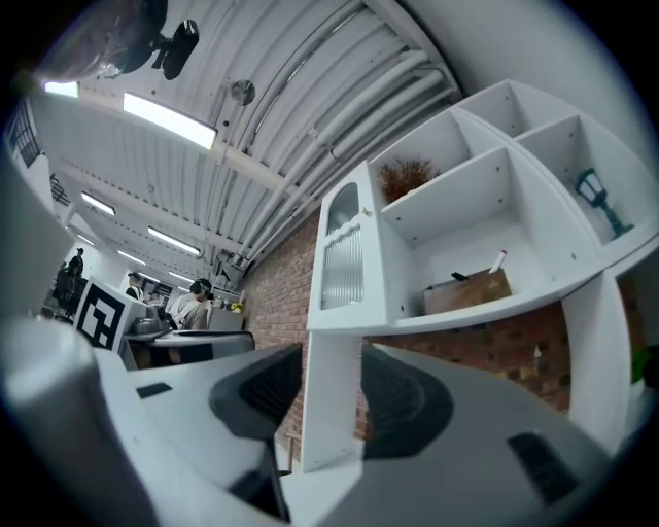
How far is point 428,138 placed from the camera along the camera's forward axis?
0.44 metres

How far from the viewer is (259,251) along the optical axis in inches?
93.47

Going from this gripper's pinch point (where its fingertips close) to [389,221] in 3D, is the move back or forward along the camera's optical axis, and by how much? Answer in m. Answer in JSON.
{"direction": "forward", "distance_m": 0.353}

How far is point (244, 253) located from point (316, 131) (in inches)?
91.53

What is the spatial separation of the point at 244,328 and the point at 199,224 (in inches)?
85.72

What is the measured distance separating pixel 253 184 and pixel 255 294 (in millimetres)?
1594

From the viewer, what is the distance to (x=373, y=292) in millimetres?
337

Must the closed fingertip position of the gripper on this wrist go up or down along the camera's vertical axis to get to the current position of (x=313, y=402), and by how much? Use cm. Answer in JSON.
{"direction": "down", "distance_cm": 37.5}

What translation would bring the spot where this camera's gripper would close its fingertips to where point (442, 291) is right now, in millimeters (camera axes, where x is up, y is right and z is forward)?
(-7, 265, 202)

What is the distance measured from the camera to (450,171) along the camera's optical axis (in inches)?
11.51

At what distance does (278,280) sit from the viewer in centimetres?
171.0

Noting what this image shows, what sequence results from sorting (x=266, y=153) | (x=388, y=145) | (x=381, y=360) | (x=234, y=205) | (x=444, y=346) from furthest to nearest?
(x=234, y=205)
(x=266, y=153)
(x=388, y=145)
(x=444, y=346)
(x=381, y=360)

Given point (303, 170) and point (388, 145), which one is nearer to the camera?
point (388, 145)

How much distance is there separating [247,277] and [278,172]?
97.77 inches

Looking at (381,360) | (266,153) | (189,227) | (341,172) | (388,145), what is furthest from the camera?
(189,227)

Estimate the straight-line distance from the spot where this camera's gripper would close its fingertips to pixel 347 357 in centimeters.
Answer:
53.2

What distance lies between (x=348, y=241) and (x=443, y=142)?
568 mm

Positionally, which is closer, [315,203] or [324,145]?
[324,145]

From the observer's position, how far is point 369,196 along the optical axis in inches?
18.70

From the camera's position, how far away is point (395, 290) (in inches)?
13.75

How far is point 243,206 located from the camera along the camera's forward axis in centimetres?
210.2

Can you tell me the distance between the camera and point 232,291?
8.919 ft

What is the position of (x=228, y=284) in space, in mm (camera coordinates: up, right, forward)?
(-499, -2654, 3628)

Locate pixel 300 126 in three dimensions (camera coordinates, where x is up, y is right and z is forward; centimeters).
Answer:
(131.5, -27.8, 116.1)

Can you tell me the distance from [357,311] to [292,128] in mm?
1700

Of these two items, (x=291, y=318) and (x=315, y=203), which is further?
(x=315, y=203)

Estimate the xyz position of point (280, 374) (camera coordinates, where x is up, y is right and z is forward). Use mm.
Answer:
(-64, -29, 79)
